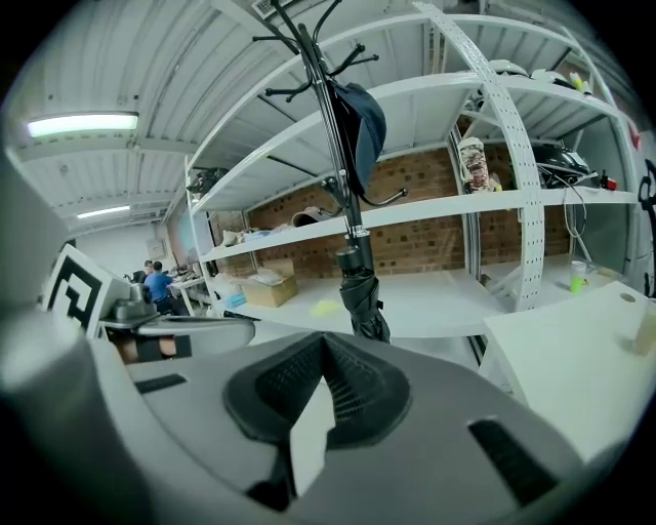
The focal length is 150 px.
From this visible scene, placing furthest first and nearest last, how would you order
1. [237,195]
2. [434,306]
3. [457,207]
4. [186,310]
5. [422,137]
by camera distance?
[186,310] > [237,195] > [422,137] > [434,306] > [457,207]

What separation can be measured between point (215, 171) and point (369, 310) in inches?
50.38

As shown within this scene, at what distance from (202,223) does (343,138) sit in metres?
1.509

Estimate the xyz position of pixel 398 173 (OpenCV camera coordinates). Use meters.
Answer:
(0.490, -0.589, 0.934)

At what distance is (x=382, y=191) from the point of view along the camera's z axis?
1.011 metres

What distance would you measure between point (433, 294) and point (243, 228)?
1.882m

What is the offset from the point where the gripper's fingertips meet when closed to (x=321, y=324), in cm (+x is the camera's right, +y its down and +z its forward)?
(-1.9, 24.5, 56.6)

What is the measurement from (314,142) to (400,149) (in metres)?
0.575

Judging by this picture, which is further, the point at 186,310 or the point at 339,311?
the point at 186,310

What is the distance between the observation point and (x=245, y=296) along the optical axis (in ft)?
3.407

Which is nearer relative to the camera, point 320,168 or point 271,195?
point 320,168

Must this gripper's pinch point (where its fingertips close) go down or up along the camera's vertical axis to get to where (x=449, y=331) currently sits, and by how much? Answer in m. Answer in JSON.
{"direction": "down", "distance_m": 0.206}

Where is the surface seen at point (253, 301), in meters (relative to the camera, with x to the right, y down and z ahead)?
(-0.512, 0.299, 1.000)

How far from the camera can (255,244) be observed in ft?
2.425

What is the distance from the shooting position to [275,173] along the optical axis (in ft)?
2.947

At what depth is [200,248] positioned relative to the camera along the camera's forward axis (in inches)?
44.76

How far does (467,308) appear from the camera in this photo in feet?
1.586

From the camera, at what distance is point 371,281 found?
249 millimetres

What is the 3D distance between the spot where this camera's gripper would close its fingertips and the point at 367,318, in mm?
183

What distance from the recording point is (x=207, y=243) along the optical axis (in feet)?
4.028

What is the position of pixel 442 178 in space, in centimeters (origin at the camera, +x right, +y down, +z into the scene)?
(76.3, -53.2, 81.9)

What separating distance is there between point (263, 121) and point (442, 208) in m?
1.192

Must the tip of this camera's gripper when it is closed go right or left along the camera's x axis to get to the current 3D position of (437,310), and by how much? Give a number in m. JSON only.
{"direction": "right", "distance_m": 0.465}

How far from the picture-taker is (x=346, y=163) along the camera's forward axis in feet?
0.909

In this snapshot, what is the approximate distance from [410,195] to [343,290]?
99.4 centimetres

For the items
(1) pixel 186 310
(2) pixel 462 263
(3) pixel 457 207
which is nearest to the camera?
(3) pixel 457 207
